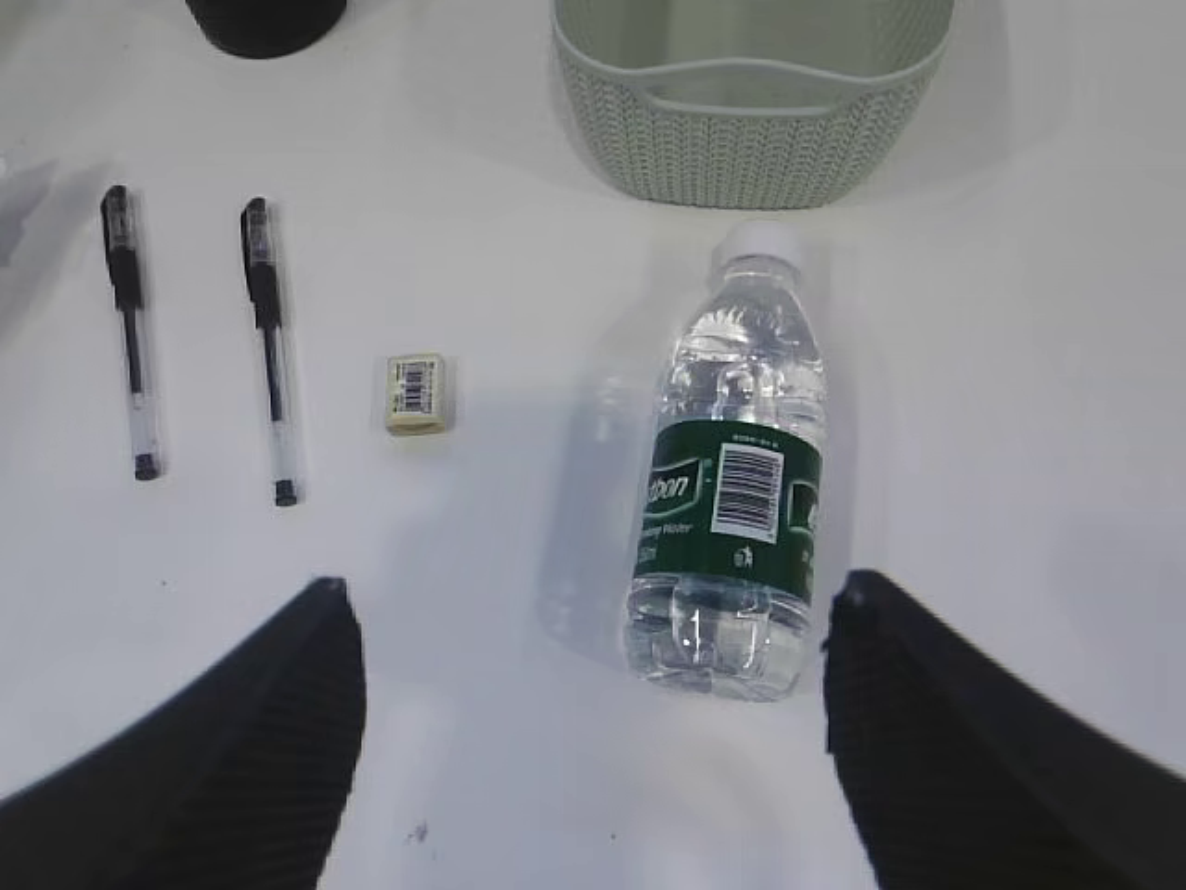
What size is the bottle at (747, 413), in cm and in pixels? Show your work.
True span ≈ 17.5 cm
Edges: (706, 689), (776, 224)
Span in pixels = √((776 - 706)² + (689 - 224)²) = 470 px
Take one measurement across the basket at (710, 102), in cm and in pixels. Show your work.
True span ≈ 13.0 cm
Edges: (571, 104), (916, 104)
Span in pixels = 916 - 571 = 345 px
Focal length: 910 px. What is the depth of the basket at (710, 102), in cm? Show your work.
Depth = focal length × true span / span in pixels = 910 × 13.0 / 345 = 34.3 cm
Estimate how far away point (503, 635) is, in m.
0.338
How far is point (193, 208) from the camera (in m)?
0.429
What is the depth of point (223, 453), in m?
0.376
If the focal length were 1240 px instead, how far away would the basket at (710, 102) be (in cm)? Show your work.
Depth = focal length × true span / span in pixels = 1240 × 13.0 / 345 = 46.7 cm
